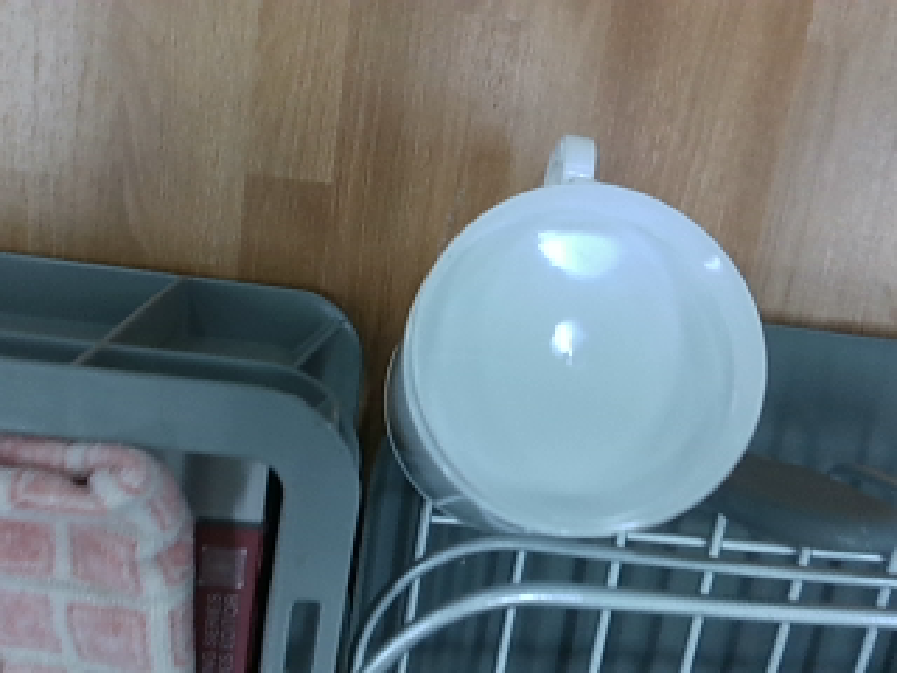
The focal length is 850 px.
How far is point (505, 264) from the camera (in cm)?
16.0
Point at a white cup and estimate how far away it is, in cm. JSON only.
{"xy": [578, 379], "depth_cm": 16.0}
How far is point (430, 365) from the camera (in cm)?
15.7
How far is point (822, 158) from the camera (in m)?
0.293
